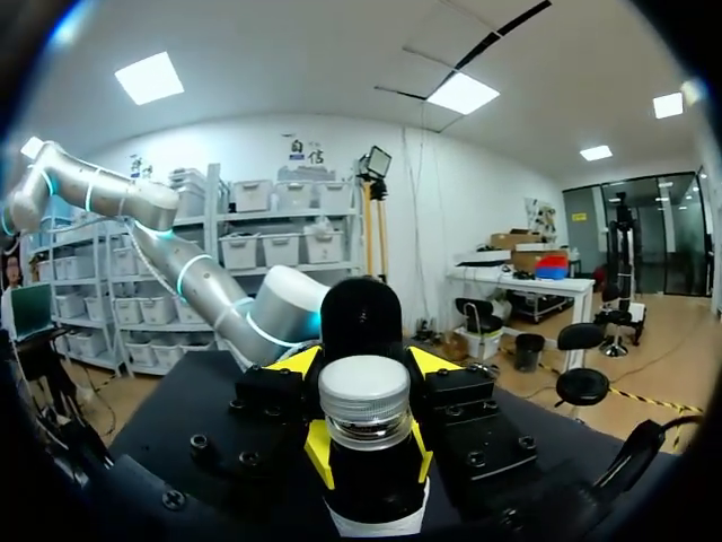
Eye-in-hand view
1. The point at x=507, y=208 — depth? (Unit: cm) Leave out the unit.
285.6
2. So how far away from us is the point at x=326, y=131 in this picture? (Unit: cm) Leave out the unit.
208.9
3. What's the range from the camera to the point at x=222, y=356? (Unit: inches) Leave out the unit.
21.7
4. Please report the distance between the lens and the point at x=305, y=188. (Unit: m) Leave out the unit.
1.706
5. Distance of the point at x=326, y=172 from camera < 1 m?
Nope.
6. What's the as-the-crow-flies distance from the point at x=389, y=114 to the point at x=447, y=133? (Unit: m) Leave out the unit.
0.841
